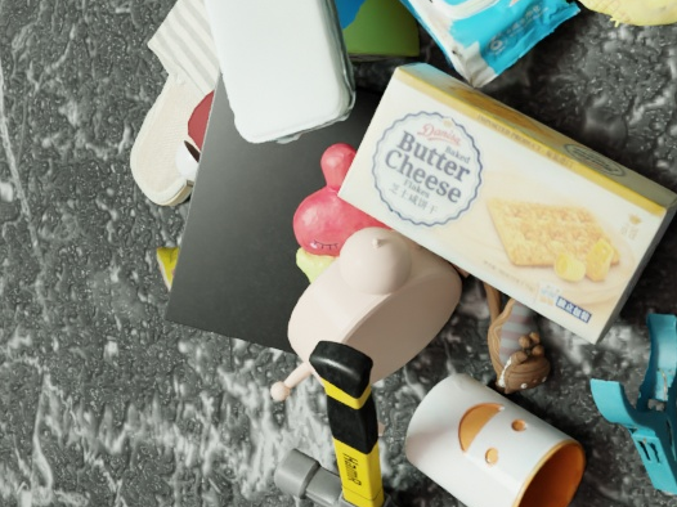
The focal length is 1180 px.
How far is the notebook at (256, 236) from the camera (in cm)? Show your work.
Endpoints: (350, 112), (290, 351)
True span ~ 19.8 cm
Apparent span = sqrt((350 - 290)**2 + (351 - 112)**2) = 246 px
Distance from the camera = focal length * true span / apparent span = 1180 * 19.8 / 246 = 95.0 cm
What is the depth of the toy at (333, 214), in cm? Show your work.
Endpoints: (344, 143), (311, 281)
True span ~ 10.9 cm
Apparent span = sqrt((344 - 311)**2 + (281 - 143)**2) = 142 px
Distance from the camera = focal length * true span / apparent span = 1180 * 10.9 / 142 = 90.6 cm
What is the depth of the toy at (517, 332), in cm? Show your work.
Endpoints: (485, 284), (511, 393)
True span ~ 8.2 cm
Apparent span = sqrt((511 - 485)**2 + (393 - 284)**2) = 112 px
Distance from the camera = focal length * true span / apparent span = 1180 * 8.2 / 112 = 86.4 cm
